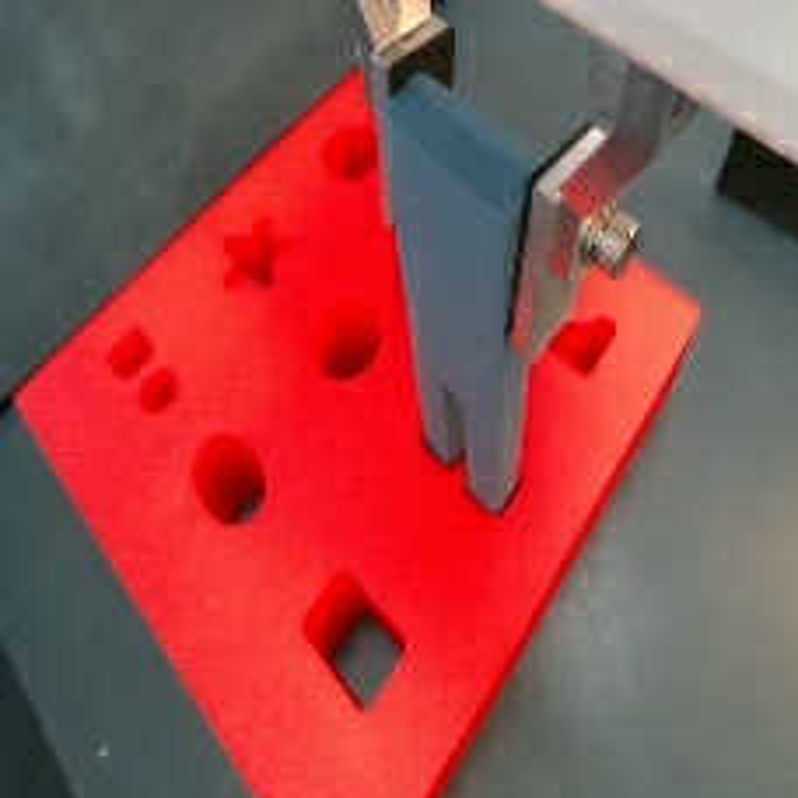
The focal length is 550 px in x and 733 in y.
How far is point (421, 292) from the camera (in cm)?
15.6
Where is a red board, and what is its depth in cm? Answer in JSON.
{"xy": [260, 365], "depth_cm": 25.4}
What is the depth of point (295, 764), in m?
0.185
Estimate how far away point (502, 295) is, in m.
0.127
